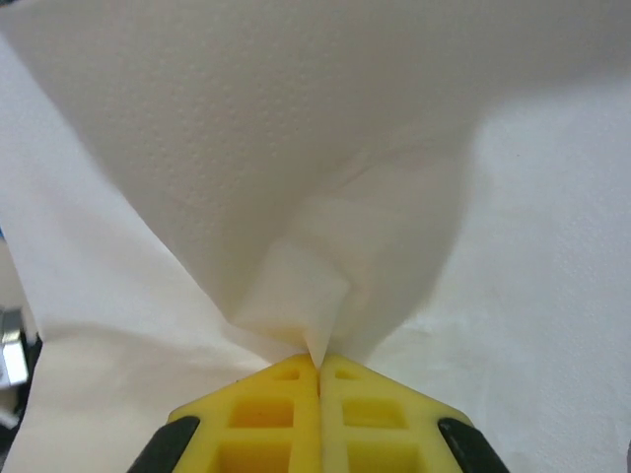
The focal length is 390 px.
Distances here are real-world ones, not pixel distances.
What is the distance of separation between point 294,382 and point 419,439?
0.03 meters

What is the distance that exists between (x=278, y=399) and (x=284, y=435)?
0.039 ft

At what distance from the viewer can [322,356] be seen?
0.292ft

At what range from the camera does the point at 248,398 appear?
7.1 cm

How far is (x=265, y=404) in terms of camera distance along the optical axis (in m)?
0.07

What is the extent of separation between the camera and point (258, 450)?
5.9 centimetres

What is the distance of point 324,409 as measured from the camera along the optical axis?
0.217 feet

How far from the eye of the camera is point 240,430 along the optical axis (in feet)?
0.20

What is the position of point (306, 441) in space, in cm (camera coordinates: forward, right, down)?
(5.7, -0.1, 3.1)

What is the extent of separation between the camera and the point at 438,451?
55mm

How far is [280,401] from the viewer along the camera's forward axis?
71 mm

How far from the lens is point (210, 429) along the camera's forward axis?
2.38 inches

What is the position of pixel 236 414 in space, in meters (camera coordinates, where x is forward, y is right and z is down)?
(0.068, -0.014, 0.031)

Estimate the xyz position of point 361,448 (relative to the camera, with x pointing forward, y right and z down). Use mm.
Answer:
(58, 7, 32)
